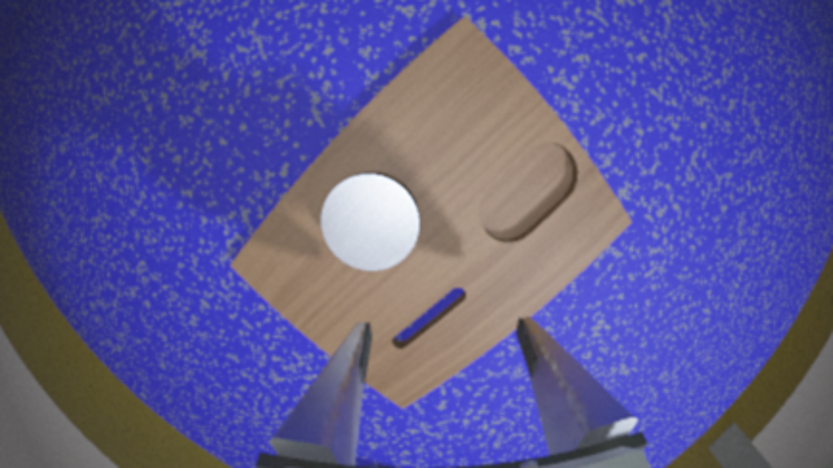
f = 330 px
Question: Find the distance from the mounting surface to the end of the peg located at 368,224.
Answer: 1.7 cm

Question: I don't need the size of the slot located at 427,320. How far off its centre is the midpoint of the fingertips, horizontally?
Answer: 2.1 cm

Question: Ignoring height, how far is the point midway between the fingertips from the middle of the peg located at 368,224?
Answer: 5.5 cm

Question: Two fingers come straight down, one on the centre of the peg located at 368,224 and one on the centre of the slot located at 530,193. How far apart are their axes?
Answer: 8.3 cm

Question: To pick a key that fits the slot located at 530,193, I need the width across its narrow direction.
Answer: 3.5 cm

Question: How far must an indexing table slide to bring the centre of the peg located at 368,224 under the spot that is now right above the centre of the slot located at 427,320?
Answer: 6.8 cm

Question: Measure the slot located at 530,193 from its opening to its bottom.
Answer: 0.8 cm

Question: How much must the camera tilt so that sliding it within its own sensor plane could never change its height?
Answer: 17°

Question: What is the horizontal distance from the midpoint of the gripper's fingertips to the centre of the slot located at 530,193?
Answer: 7.2 cm

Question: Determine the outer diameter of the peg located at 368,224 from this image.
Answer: 4.7 cm

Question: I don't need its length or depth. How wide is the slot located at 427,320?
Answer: 1.0 cm

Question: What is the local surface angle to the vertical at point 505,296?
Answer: 90°

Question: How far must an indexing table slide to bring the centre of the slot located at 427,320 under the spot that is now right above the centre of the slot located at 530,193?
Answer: 9.2 cm

